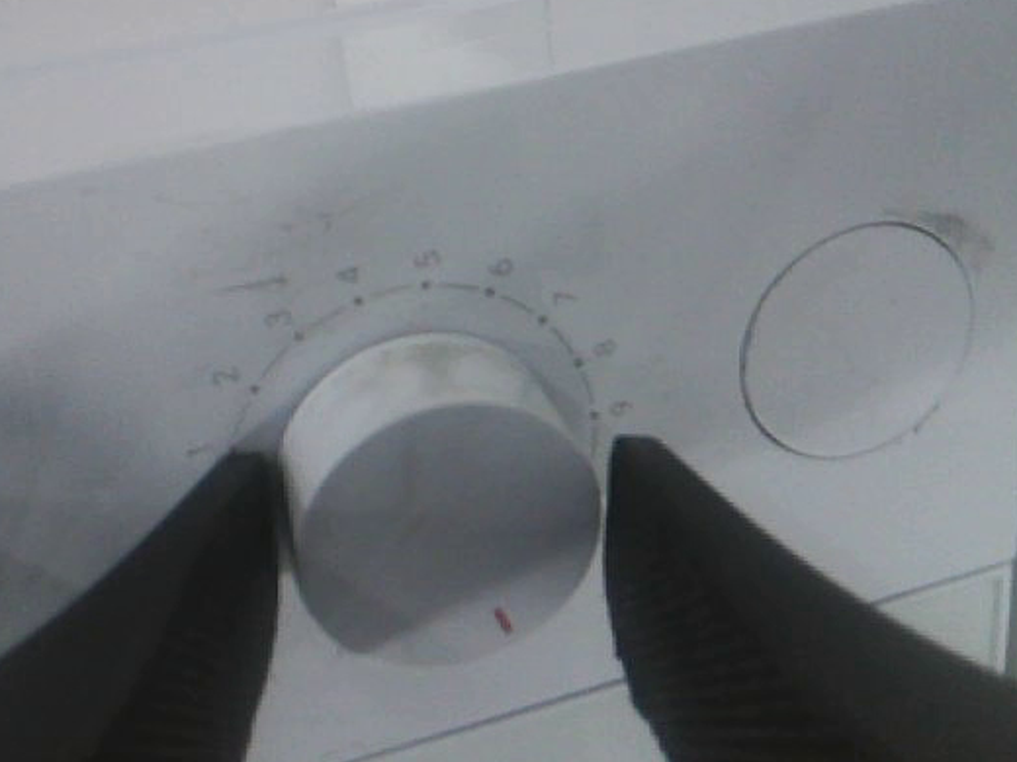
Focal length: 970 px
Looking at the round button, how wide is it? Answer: 35 millimeters
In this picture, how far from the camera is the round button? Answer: 134 millimeters
